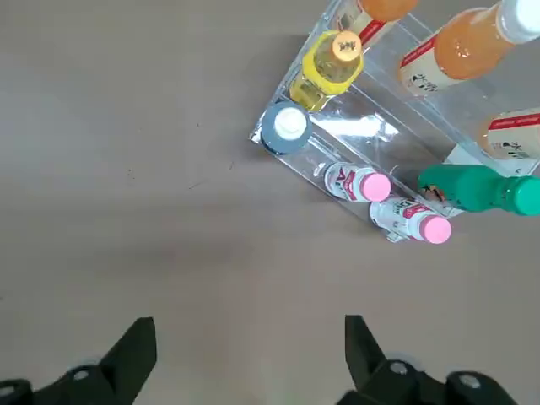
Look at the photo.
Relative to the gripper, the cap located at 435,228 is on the right.
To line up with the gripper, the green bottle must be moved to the left in this image.
